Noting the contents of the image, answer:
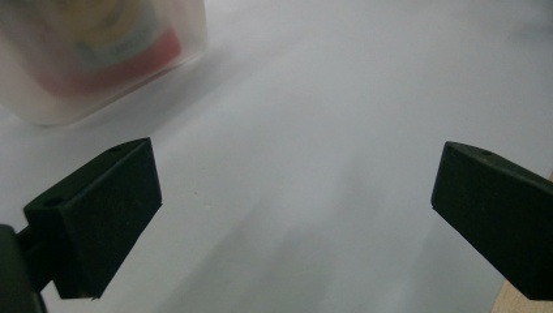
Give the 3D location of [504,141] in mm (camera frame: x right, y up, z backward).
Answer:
(135, 9, -167)

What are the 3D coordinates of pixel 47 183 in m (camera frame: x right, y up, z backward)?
(-0.126, -0.015, -0.154)

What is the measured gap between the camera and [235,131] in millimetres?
173

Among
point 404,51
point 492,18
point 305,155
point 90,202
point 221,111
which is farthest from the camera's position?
point 492,18

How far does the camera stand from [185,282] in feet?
0.409

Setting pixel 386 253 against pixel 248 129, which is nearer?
pixel 386 253

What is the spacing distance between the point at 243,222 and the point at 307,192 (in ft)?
0.120

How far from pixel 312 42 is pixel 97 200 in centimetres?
20.1

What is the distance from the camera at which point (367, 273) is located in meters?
0.126

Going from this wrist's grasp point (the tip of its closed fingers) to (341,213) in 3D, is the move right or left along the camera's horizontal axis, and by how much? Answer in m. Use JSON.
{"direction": "right", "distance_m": 0.023}

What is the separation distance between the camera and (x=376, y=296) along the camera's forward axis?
120mm

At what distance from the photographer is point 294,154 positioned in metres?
0.163

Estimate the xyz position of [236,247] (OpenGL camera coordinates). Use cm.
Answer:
(-1.9, -4.3, -13.3)

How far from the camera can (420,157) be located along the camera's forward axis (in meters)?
0.161

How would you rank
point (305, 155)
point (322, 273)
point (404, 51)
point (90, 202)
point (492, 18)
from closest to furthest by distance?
1. point (90, 202)
2. point (322, 273)
3. point (305, 155)
4. point (404, 51)
5. point (492, 18)

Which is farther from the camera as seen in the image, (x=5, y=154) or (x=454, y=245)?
(x=5, y=154)

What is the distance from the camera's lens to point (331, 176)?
154 mm

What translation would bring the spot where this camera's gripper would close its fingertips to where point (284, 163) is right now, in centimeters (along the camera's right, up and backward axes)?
(-0.5, -0.2, -4.8)

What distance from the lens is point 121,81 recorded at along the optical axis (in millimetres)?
181

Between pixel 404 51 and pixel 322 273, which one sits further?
pixel 404 51

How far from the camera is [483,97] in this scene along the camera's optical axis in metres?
0.188

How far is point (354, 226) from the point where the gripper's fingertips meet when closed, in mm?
50

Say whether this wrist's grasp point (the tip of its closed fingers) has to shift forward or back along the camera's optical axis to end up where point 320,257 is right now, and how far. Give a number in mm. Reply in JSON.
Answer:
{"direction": "forward", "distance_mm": 18}

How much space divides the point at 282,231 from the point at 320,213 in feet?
0.070

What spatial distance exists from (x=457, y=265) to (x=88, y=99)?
21.9 cm

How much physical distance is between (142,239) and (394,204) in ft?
0.414

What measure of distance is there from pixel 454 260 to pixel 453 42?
0.179 meters
